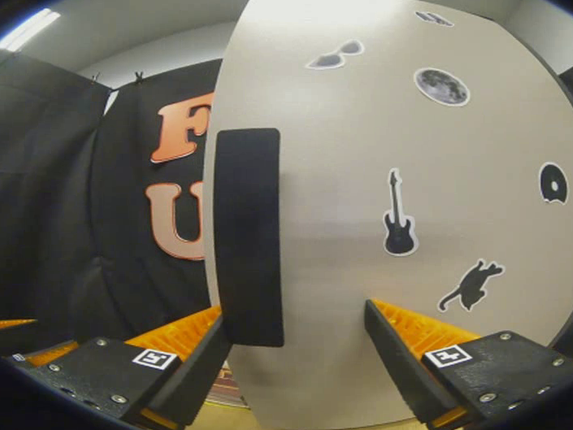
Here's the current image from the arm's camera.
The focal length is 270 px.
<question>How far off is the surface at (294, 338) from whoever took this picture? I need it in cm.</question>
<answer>The surface at (294, 338) sits about 16 cm away.</answer>
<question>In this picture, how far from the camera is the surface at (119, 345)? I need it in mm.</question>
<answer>It's about 77 mm away.</answer>
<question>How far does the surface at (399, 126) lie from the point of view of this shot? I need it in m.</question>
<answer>It's 0.16 m away.</answer>
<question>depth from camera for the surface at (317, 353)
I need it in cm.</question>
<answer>Depth: 16 cm.</answer>
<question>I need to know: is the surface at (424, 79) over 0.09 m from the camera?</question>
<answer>yes</answer>
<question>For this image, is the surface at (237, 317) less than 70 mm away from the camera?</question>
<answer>no</answer>
